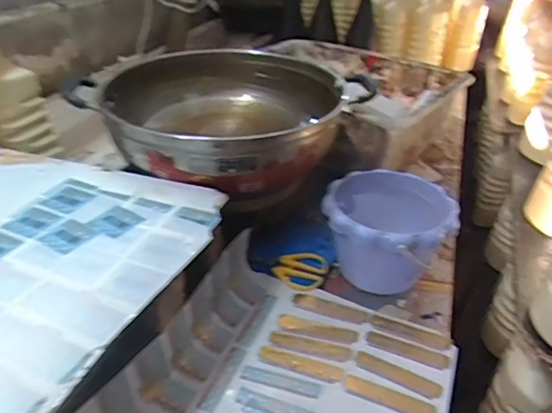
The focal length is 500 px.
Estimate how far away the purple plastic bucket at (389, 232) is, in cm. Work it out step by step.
Edges: (320, 208), (459, 208)
Physical size ≈ 17.8 cm
Size in the image = 459 - 320 = 139 px
Distance = focal length × physical size / size in the image = 500 × 17.8 / 139 = 64.0 cm
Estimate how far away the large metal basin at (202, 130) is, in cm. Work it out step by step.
Edges: (66, 86), (328, 149)
Physical size ≈ 38.8 cm
Size in the image = √((328 - 66)² + (149 - 86)²) = 269 px
Distance = focal length × physical size / size in the image = 500 × 38.8 / 269 = 72.1 cm
